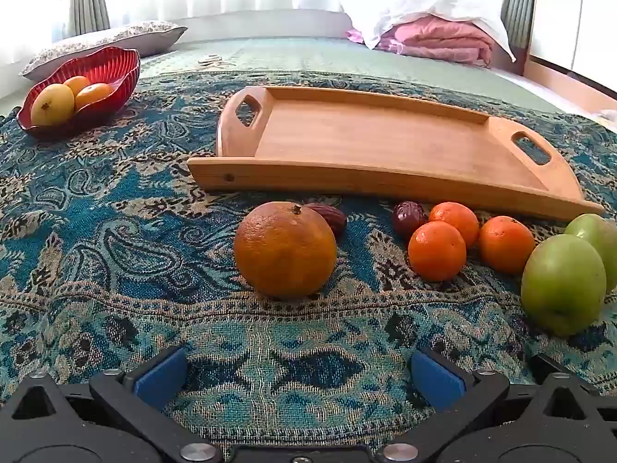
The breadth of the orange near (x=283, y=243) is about 50 mm.
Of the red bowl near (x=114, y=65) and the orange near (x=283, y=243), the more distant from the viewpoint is the red bowl.
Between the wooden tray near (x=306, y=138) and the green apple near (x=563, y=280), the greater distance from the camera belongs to the wooden tray.
